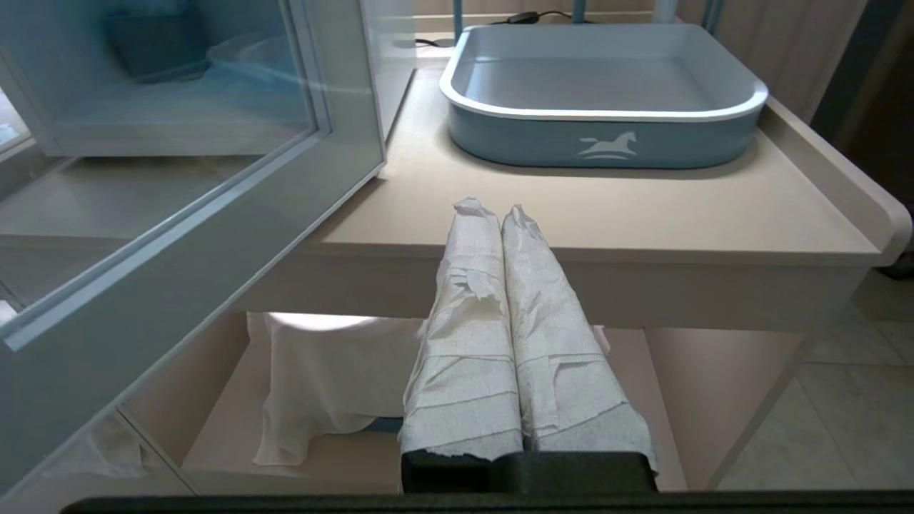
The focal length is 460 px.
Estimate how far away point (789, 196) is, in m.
0.431
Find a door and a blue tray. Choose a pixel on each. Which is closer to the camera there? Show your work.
Door: at (178, 143), depth ≈ 49.8 cm
Blue tray: at (607, 93), depth ≈ 63.4 cm
Comparison: 49.8 < 63.4
Closer: door
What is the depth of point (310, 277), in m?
0.435
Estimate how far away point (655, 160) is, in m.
0.467
